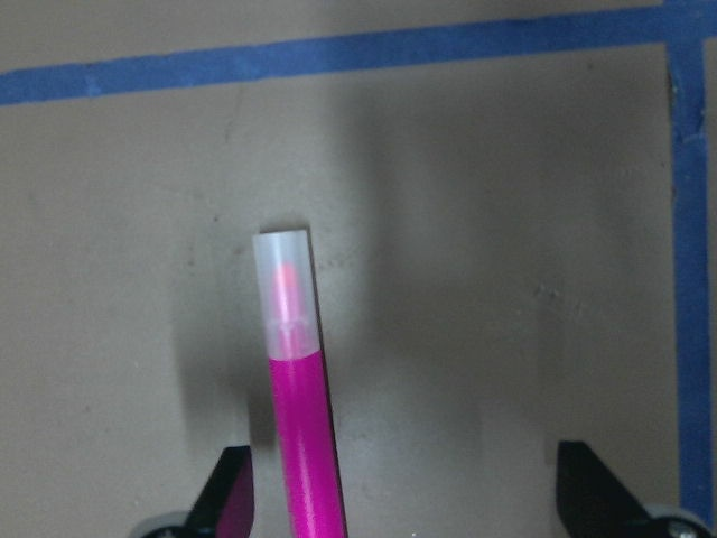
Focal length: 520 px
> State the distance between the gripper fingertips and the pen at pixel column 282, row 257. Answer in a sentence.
Distance is 0.072 m.
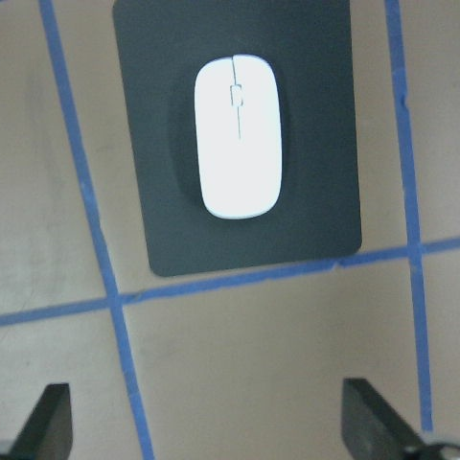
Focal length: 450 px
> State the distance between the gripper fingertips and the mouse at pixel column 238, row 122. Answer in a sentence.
Distance is 0.198 m.
